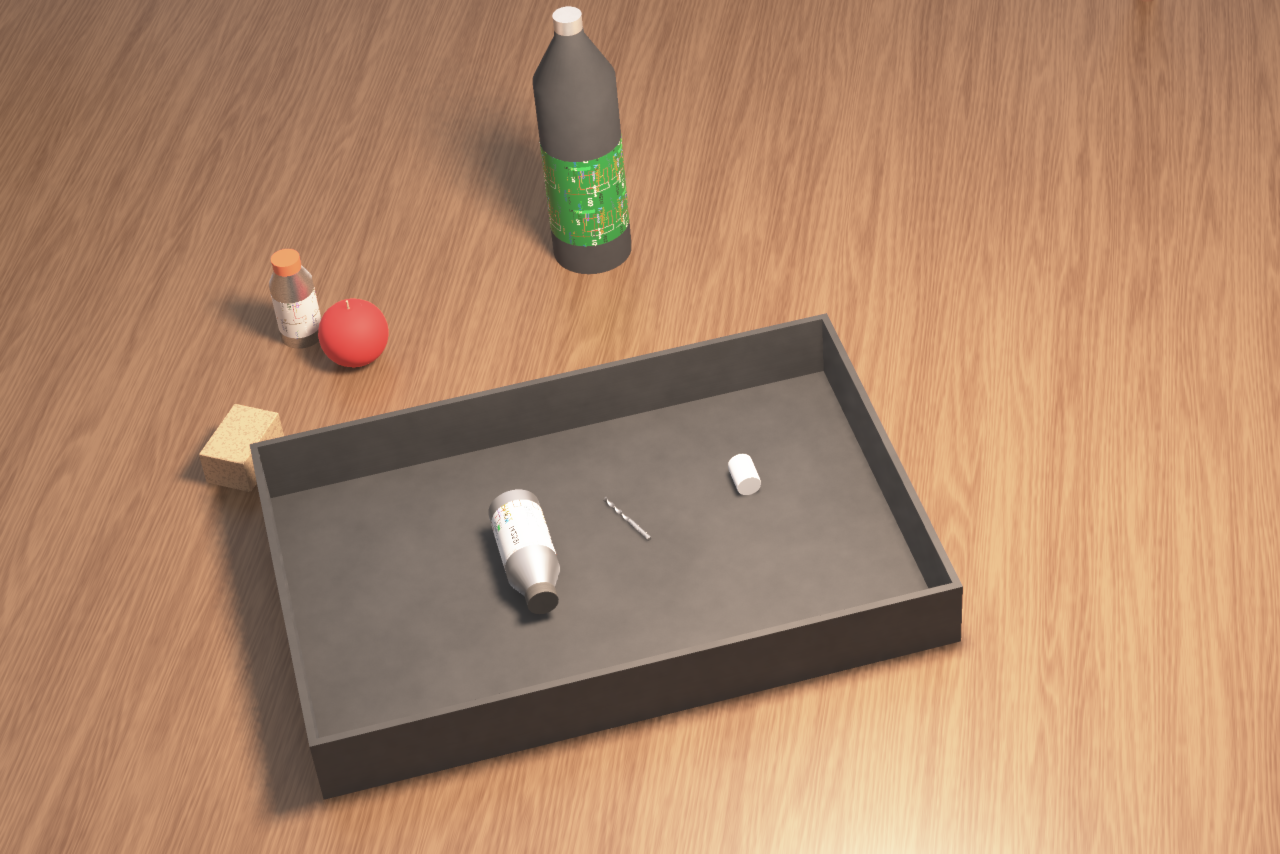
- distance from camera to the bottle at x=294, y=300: 249 cm
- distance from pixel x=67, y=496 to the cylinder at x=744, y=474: 69 cm
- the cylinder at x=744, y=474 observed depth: 230 cm
